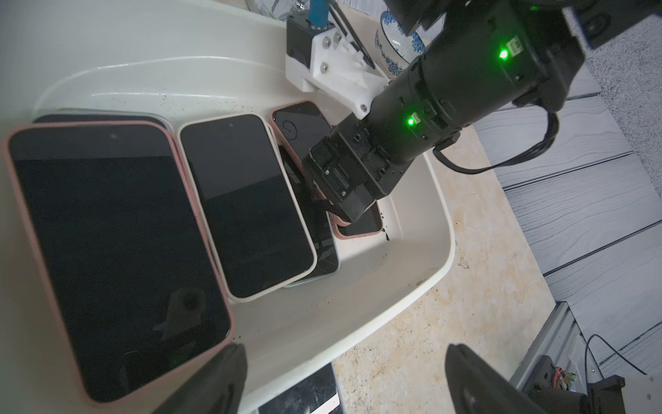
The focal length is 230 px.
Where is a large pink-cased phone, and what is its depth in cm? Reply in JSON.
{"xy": [107, 251], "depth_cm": 12.5}
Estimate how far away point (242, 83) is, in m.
0.255
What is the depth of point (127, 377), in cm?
12.1
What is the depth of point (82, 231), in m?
0.121
